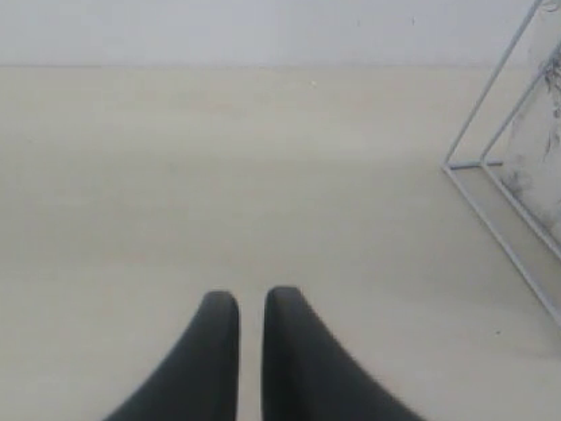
### Taking depth into account, what's the distance between the surface at x=465, y=2 and the surface at x=465, y=393? Answer in a sentence.
The surface at x=465, y=2 and the surface at x=465, y=393 are 436 millimetres apart.

### Taking depth into account, what's the distance between the surface at x=100, y=289 and the surface at x=443, y=143? Answer in a sentence.
The surface at x=100, y=289 and the surface at x=443, y=143 are 310 millimetres apart.

### Taking depth into account, what's the distance between the surface at x=155, y=55 and the surface at x=352, y=39? Answer in a sentence.
The surface at x=155, y=55 and the surface at x=352, y=39 are 202 millimetres apart.

### Of the surface at x=465, y=2 and the surface at x=465, y=393, which has the smaller depth? Answer in a sentence.
Weighing the surface at x=465, y=2 against the surface at x=465, y=393 for camera distance, the nearer is the surface at x=465, y=393.

### Estimate depth: the surface at x=352, y=39. Answer in a sentence.
From where the picture was taken, the surface at x=352, y=39 is about 671 millimetres away.

### From this vantage point, how far off is the surface at x=443, y=143? Answer in a sentence.
Looking through the camera, the surface at x=443, y=143 is about 563 millimetres away.

### The surface at x=100, y=289 — depth? Answer in a sentence.
From the look of it, the surface at x=100, y=289 is 407 millimetres from the camera.

### Which is the more distant of the surface at x=399, y=382 and the surface at x=155, y=55? Answer in a sentence.
Out of the surface at x=399, y=382 and the surface at x=155, y=55, the one further from the camera is the surface at x=155, y=55.

